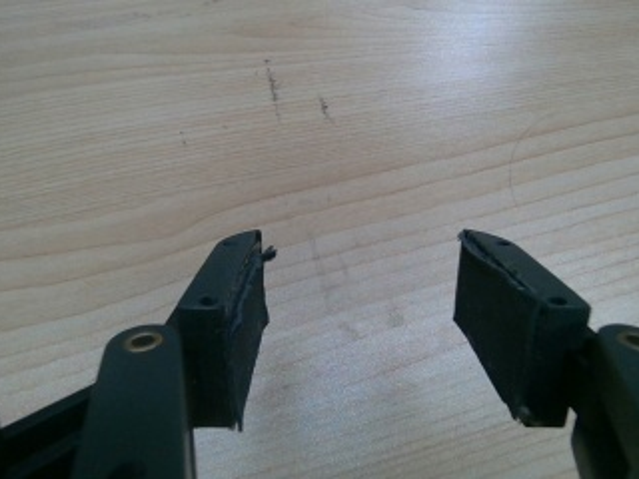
camera range to point column 536, row 370:
7.3 cm
closer to viewer point column 168, row 350 vs point column 478, row 458:
point column 168, row 350
point column 450, row 64 distance from viewpoint:
21.1 cm
point column 166, row 144 range from camera:
18.5 cm
distance camera to point column 304, row 360:
14.1 cm
point column 136, row 212 distance to camera:
16.9 cm
direct distance point column 166, row 144–point column 304, row 360:
11.0 cm
